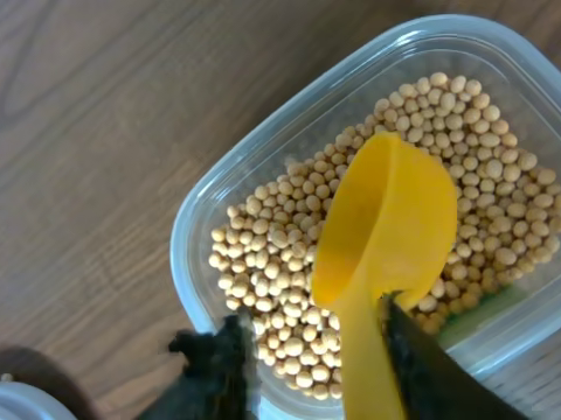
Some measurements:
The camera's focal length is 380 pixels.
Q1. distance from fingertips to the beans at <272, 244>?
A1. approx 7.6 cm

